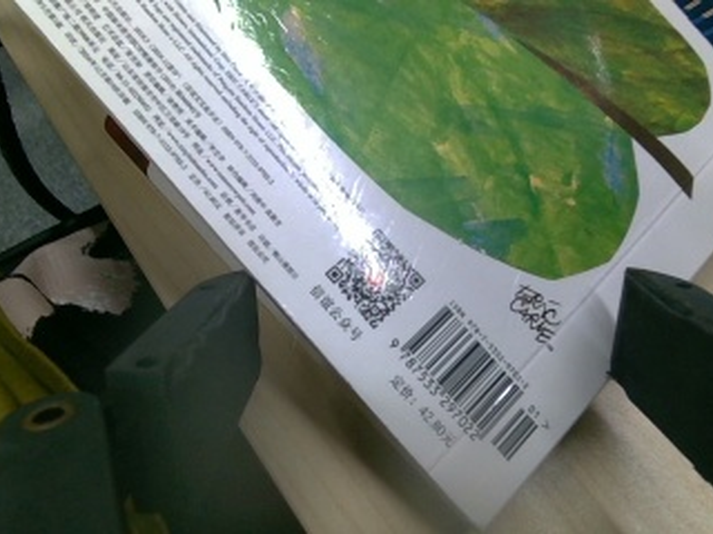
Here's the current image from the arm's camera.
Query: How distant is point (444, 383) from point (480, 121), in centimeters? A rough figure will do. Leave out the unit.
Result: 6
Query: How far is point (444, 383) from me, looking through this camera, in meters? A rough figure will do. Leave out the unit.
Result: 0.10
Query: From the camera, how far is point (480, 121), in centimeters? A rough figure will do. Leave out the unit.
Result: 11
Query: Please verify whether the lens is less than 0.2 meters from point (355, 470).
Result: yes
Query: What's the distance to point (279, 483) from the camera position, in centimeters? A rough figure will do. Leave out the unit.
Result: 11
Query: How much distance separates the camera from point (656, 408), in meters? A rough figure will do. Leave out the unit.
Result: 0.08
